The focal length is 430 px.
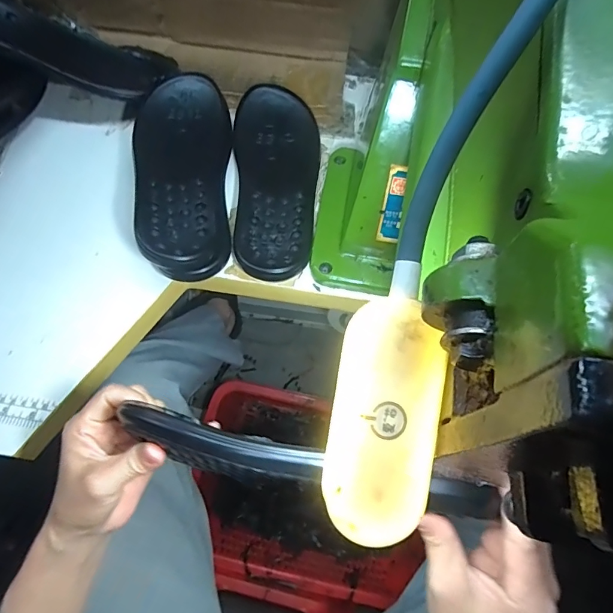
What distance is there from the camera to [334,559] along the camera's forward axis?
38.97 inches

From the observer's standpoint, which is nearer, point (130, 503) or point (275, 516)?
point (130, 503)

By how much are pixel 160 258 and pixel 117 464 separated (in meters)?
0.196

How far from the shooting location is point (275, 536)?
1027mm

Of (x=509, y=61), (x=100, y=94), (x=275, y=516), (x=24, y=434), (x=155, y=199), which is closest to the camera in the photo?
(x=509, y=61)

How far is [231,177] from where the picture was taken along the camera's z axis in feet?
1.664

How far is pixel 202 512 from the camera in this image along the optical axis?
55.4 cm

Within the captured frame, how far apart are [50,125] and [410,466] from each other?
598 mm

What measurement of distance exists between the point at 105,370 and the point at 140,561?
19.5cm

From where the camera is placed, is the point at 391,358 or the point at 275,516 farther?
the point at 275,516

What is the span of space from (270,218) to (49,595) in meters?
0.381

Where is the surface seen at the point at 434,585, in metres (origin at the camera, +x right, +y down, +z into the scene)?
(0.078, 0.170, 0.264)

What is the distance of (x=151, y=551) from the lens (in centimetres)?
44.5

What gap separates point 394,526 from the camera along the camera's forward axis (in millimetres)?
134

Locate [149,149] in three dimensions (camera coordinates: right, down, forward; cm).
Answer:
(-17.4, -17.4, 48.3)

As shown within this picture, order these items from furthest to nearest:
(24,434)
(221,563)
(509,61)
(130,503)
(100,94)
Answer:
(221,563) > (100,94) > (24,434) > (130,503) > (509,61)

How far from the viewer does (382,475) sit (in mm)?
135

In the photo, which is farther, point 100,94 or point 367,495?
point 100,94

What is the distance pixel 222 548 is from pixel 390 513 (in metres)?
0.945

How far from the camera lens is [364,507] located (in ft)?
0.441

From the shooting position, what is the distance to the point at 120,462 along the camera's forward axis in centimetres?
30.7

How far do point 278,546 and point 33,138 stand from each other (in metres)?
0.941

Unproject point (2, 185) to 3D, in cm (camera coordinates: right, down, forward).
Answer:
(-35.2, -14.0, 50.3)
